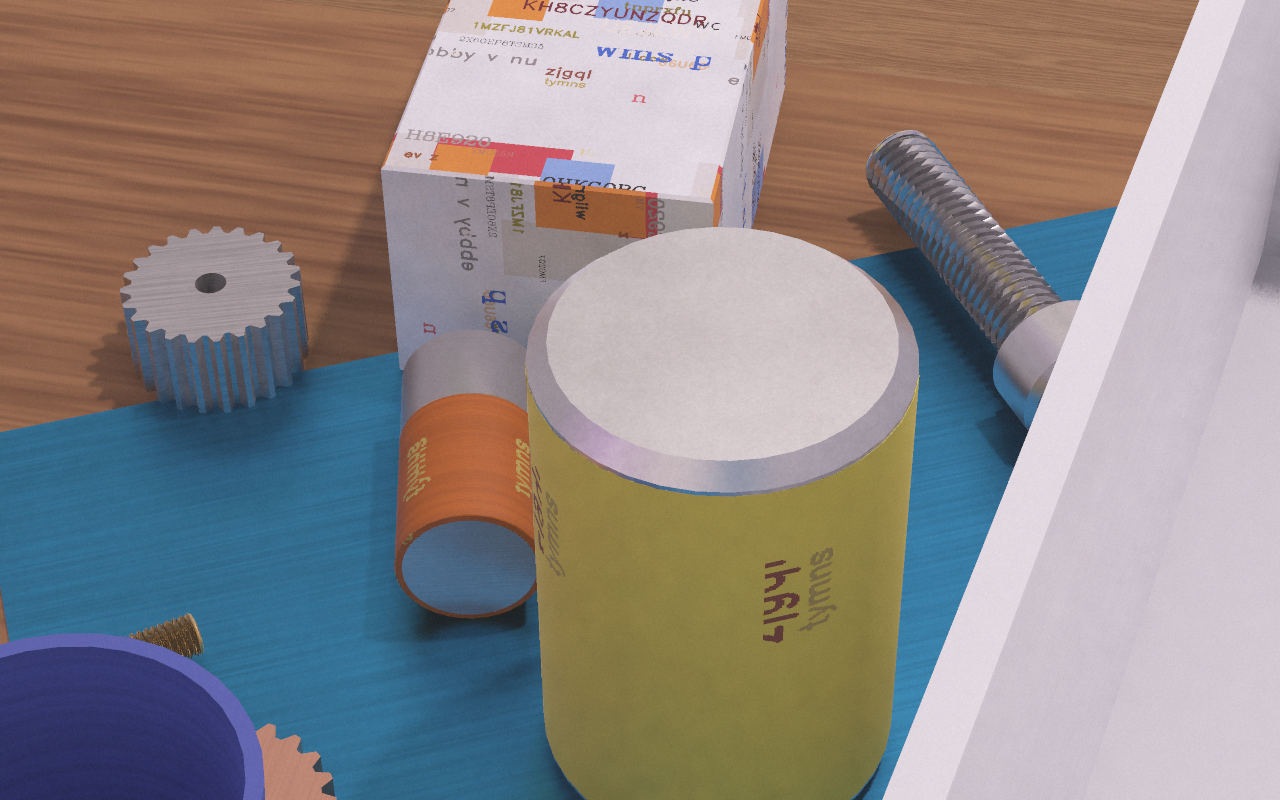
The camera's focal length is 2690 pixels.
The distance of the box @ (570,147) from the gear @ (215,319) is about ten centimetres.
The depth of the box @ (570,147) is sixty-two centimetres.
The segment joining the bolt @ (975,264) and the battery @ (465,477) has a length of fifteen centimetres.
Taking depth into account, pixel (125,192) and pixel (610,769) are twenty-five centimetres apart.
